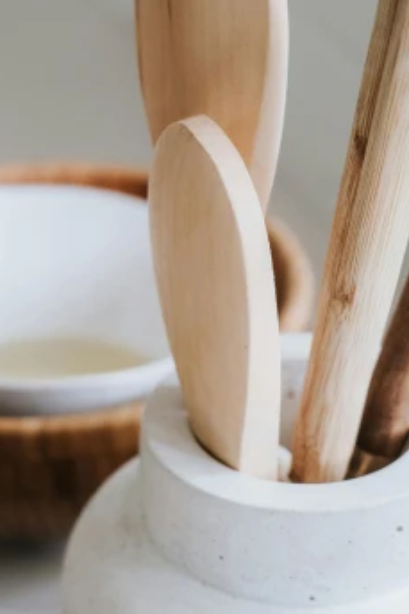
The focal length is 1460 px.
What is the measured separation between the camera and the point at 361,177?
29 centimetres

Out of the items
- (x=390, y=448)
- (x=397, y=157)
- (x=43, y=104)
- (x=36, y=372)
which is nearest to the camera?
(x=397, y=157)

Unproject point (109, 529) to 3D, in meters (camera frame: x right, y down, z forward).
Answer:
(-0.02, 0.06, 0.36)

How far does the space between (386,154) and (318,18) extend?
0.46 m

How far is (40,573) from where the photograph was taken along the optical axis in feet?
1.72

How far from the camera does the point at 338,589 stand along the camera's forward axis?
33 centimetres

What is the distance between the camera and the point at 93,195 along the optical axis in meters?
0.61

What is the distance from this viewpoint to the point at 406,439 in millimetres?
357

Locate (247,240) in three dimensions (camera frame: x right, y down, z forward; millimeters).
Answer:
(9, -13, 293)

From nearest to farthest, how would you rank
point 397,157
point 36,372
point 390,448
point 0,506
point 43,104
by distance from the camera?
point 397,157
point 390,448
point 0,506
point 36,372
point 43,104

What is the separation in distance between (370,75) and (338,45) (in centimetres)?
45

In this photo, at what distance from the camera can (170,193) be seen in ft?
1.03

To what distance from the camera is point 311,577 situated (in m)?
0.33

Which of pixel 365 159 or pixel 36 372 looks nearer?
pixel 365 159

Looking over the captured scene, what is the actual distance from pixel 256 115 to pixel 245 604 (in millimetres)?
111

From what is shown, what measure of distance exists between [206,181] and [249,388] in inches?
1.9

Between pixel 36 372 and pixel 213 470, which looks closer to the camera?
pixel 213 470

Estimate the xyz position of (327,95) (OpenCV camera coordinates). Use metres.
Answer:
(0.06, -0.11, 0.73)

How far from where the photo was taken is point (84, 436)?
0.46 meters

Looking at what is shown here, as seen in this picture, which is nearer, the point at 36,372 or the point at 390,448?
the point at 390,448

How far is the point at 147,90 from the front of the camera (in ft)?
1.18

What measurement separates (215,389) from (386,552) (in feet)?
0.18

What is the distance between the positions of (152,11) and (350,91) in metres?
0.38
